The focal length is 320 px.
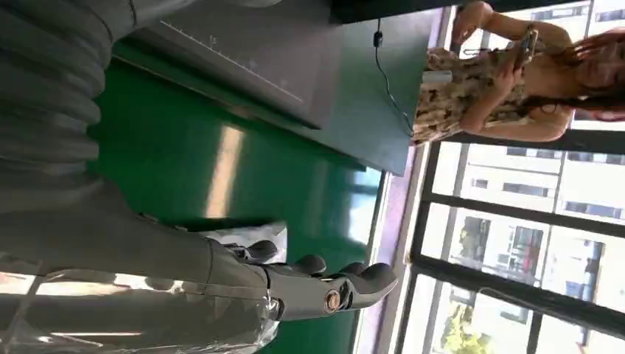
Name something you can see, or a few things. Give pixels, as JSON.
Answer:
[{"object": "person", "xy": [501, 74]}]

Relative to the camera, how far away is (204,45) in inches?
12.05

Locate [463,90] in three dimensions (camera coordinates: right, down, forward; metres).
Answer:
(0.578, -0.344, 1.224)

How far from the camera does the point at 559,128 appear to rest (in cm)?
110.5

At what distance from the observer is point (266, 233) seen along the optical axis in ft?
1.669

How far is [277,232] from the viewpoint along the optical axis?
53.2 centimetres

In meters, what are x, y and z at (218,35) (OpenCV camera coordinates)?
(-0.095, -0.143, 0.317)

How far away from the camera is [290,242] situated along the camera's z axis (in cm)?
58.6

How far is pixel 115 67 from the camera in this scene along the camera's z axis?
312 mm

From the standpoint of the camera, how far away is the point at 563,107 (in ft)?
3.563

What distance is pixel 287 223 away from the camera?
0.573 meters
